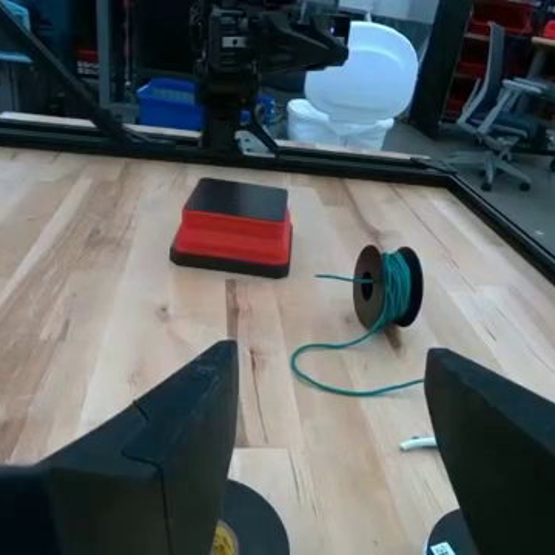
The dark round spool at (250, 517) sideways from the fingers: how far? 29 millimeters to the left
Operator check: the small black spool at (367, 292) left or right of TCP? right
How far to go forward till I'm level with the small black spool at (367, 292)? 295 millimeters
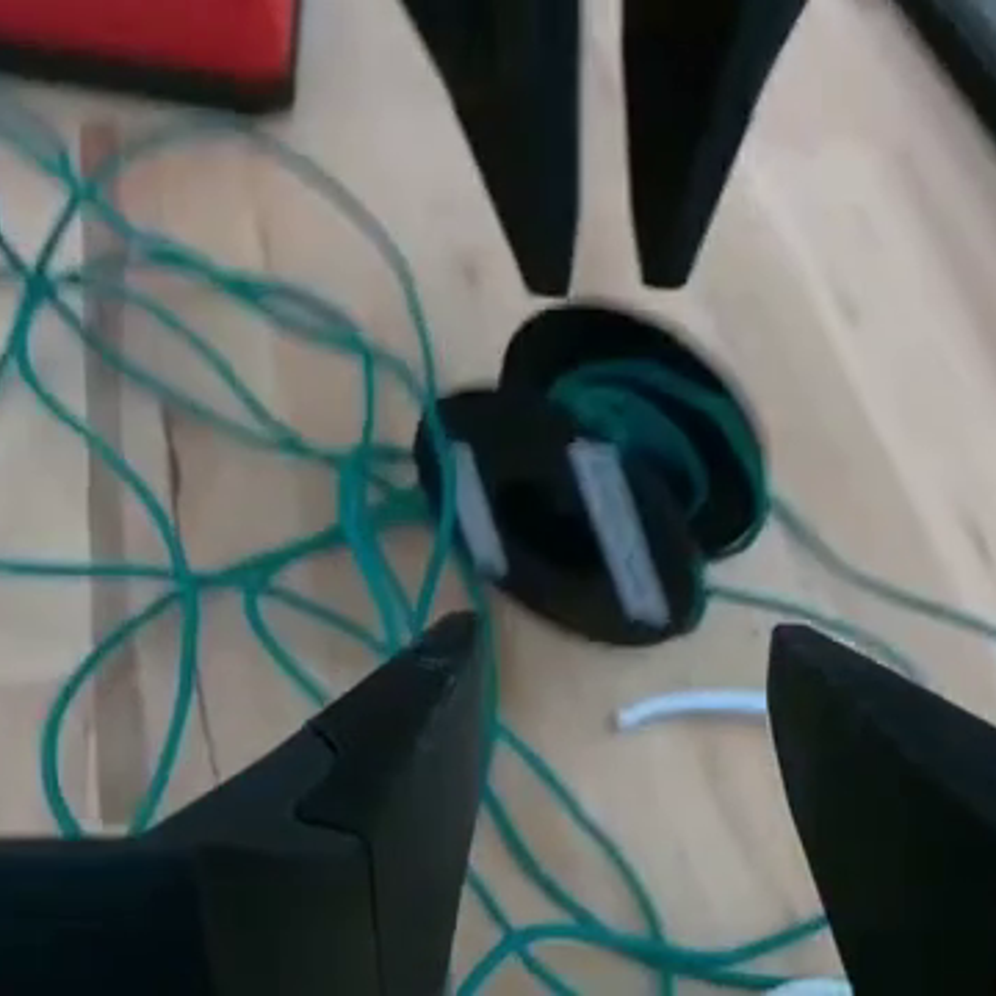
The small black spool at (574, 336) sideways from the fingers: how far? 6 millimeters to the left
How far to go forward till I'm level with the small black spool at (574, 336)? 90 millimeters
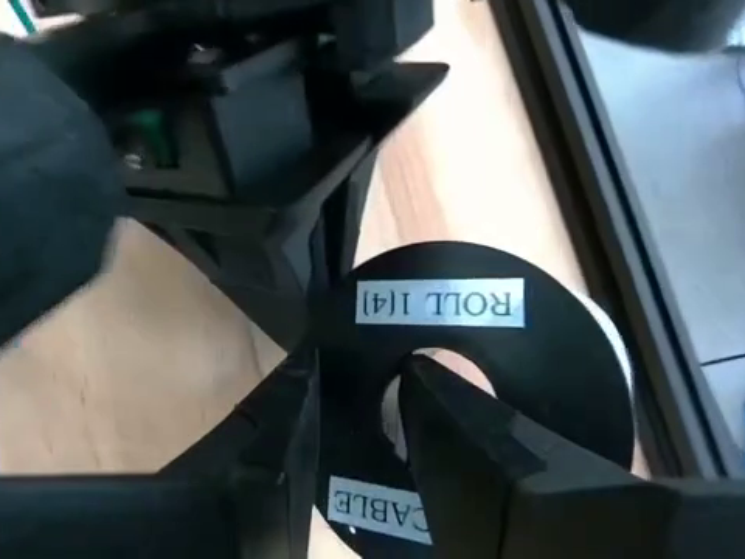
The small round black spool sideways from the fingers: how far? 34 millimeters to the right
